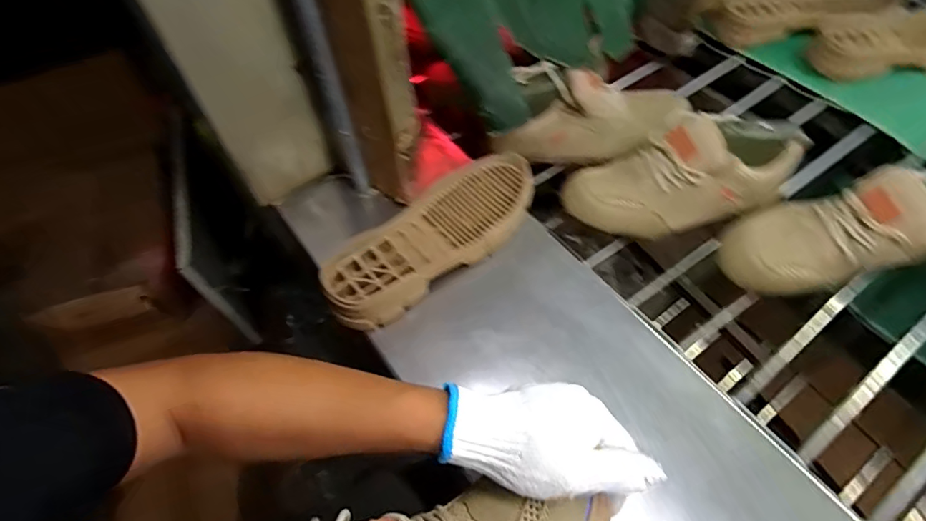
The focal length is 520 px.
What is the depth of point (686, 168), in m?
0.553
